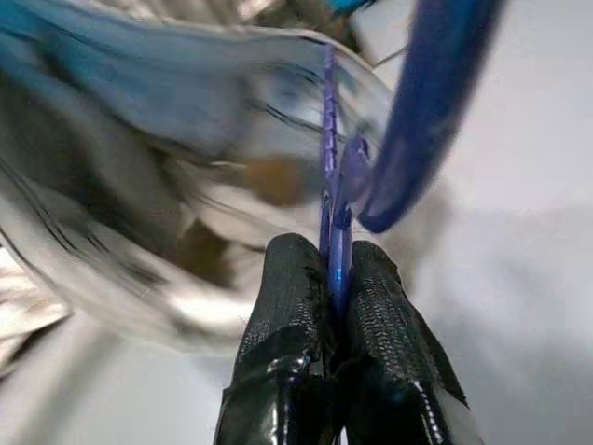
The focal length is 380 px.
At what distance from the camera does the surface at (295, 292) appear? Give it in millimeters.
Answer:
Estimated at 67mm.
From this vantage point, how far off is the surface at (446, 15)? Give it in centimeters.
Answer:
About 7.8cm from the camera.
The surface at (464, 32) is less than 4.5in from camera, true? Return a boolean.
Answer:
True
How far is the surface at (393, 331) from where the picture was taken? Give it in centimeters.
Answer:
Its depth is about 6.3cm.
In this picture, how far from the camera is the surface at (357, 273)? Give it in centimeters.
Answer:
7.5cm.
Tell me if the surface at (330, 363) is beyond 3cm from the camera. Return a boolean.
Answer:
True
